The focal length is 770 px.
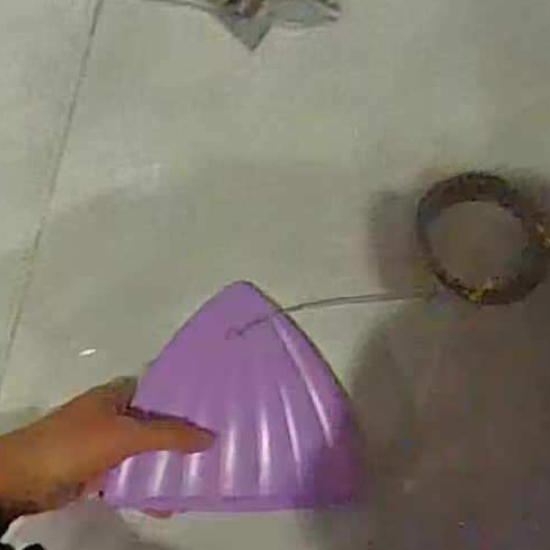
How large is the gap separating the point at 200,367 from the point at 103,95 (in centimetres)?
19.1

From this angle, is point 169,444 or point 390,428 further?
point 390,428

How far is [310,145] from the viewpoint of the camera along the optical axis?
511 millimetres

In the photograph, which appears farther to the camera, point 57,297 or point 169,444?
point 57,297

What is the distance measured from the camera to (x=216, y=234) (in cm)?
52.2

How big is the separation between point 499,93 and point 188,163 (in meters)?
0.197

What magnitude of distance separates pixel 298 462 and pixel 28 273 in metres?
0.221

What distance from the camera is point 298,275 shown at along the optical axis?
519mm

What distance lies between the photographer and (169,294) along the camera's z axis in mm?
523

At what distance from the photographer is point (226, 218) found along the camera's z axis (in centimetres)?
52.1

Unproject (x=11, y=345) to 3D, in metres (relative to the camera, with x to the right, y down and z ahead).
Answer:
(-0.178, 0.047, 0.512)

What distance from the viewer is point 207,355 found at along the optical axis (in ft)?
1.547

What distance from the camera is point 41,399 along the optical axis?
1.680ft

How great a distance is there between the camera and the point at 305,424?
466 mm

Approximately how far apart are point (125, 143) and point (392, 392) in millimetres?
241

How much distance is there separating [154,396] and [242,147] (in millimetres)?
172

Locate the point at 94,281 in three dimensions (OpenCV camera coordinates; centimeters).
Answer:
(-12.2, 0.5, 52.0)

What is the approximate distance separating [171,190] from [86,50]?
0.344ft

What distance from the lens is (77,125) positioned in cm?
51.6

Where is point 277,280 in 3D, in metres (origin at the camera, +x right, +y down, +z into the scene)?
(0.001, 0.004, 0.521)
